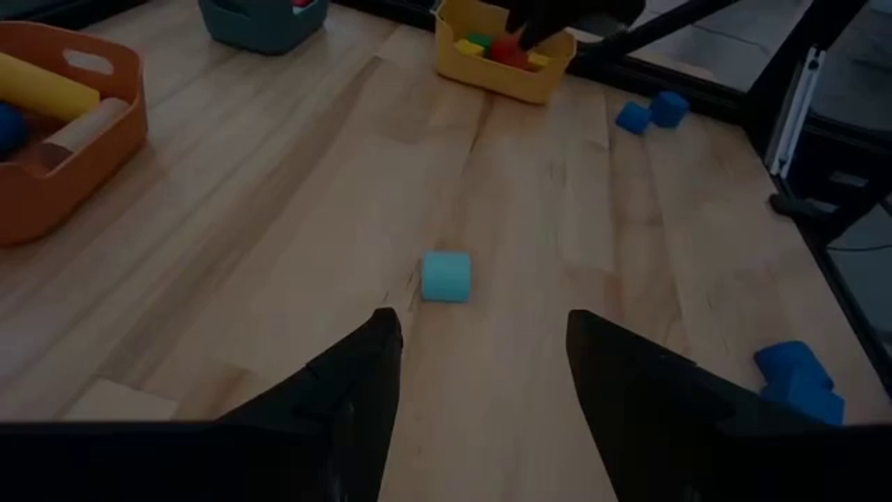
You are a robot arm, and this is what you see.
gripper aperture needed for the light blue block located at (446, 276), in cm? Roughly is fine.

approx. 3 centimetres

